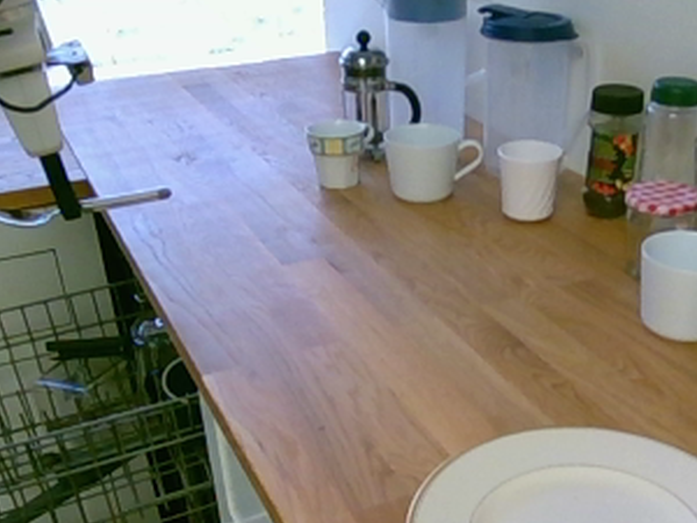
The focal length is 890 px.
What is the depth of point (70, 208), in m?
0.980
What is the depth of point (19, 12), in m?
0.847
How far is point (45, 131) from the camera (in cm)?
85.0
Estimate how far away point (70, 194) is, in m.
0.971
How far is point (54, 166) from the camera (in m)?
0.944
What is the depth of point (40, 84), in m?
0.835
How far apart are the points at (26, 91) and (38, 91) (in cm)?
1.0
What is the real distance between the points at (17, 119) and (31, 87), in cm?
3.3
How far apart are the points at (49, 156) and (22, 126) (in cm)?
9.6
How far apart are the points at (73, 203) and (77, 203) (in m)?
0.005
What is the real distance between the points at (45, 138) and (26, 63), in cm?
6.7
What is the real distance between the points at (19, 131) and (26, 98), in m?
0.031
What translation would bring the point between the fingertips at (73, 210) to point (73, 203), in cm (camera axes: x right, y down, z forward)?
0.6, -0.5, -1.5
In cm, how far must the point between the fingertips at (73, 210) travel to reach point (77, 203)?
1.7
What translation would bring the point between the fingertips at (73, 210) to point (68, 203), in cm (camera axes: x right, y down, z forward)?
0.2, -0.4, -1.7
